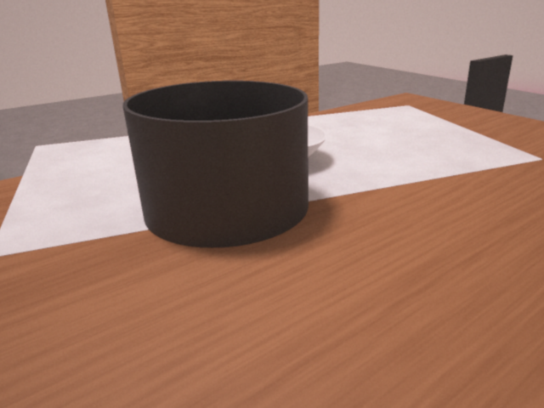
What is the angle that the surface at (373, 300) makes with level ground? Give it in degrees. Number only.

0

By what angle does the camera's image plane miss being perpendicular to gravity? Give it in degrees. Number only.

64

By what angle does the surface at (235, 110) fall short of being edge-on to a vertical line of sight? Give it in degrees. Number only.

0

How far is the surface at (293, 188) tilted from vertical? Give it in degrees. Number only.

0

